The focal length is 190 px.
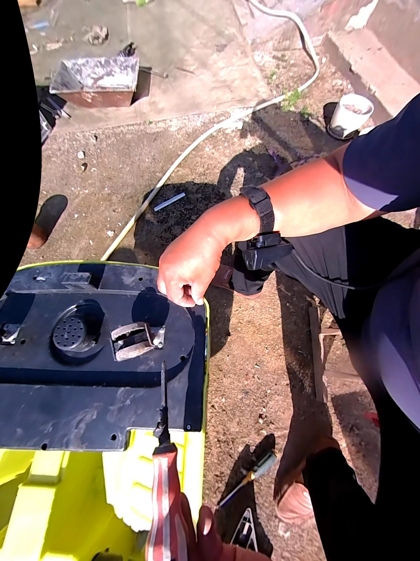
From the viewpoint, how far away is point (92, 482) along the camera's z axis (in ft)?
1.03

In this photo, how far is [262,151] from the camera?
3.325ft

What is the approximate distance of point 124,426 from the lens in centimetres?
26.7

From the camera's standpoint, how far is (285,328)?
0.72m

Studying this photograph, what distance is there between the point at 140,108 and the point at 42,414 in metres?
1.49

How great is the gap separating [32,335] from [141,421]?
0.785 feet

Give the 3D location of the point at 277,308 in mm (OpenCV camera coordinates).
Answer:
(267, 109, 745)

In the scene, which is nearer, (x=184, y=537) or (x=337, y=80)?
(x=184, y=537)

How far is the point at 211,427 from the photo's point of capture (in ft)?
2.04

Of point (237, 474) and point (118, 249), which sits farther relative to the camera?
point (118, 249)

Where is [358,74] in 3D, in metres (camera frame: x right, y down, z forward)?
(0.860, -1.190, 1.087)

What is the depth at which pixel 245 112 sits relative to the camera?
1115 mm

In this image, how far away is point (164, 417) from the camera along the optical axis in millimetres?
202

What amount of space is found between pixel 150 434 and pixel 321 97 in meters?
1.73

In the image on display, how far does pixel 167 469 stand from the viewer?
0.574ft

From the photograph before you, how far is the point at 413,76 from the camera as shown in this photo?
3.301 feet

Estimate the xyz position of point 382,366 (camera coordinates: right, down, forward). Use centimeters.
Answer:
(22.8, 11.3, 24.8)

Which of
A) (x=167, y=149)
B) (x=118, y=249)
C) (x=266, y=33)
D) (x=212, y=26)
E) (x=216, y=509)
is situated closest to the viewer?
(x=216, y=509)

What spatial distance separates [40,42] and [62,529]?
2.46m

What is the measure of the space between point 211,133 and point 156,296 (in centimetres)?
112.8

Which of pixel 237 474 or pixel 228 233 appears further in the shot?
pixel 237 474

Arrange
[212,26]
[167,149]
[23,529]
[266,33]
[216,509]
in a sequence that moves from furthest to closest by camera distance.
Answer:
1. [212,26]
2. [266,33]
3. [167,149]
4. [216,509]
5. [23,529]

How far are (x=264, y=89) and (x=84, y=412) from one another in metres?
1.70
